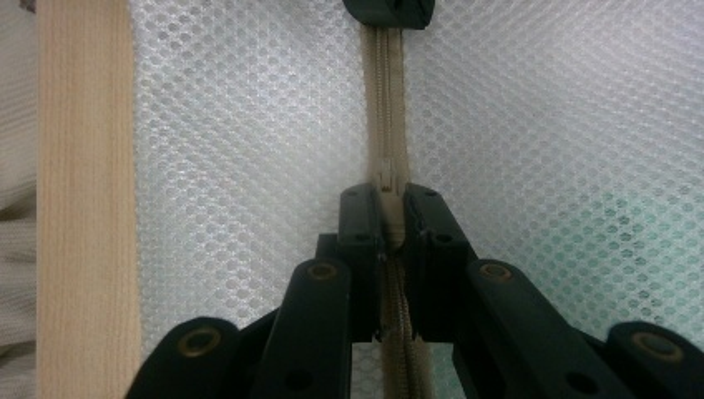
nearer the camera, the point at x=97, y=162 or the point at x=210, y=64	The point at x=210, y=64.
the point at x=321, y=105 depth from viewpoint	12 centimeters.
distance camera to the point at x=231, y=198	11 centimeters.
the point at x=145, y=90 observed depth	11 centimeters.
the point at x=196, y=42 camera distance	11 centimeters.
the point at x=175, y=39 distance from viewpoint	11 centimeters.
